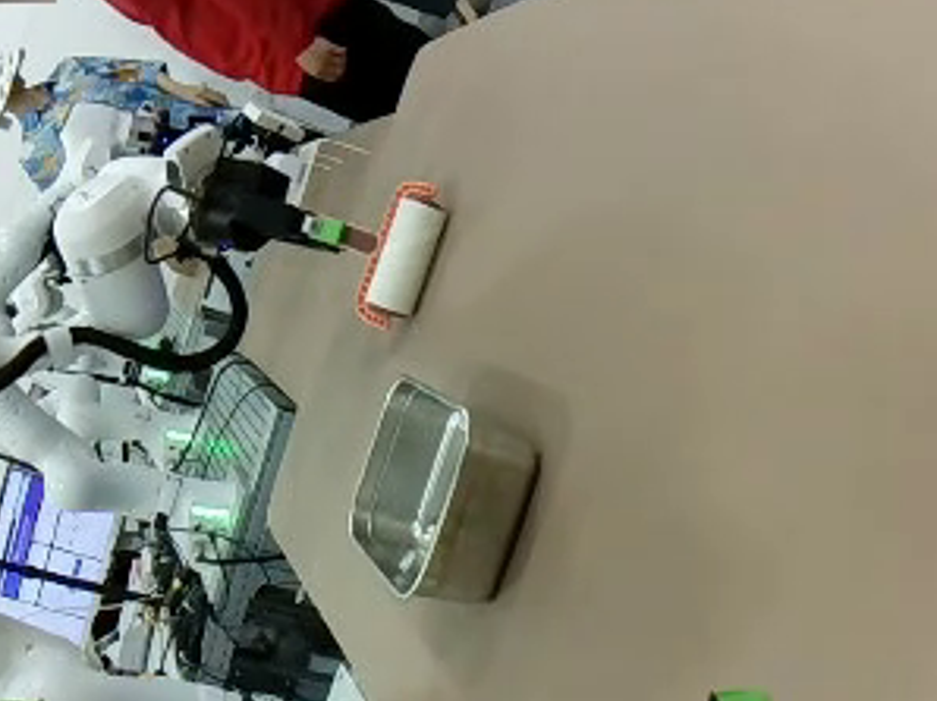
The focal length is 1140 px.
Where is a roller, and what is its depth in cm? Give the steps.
Position in the image: (413, 221)
Opposite edges: (377, 327), (430, 183)
Size in pixels = √((430 - 377)² + (327 - 183)²) = 153 px
Physical size ≈ 14.3 cm
Depth = focal length · physical size / size in pixels = 1140 · 14.3 / 153 = 106.5 cm
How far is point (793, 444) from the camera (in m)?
0.478
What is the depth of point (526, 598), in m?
0.669
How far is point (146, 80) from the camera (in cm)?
330.4
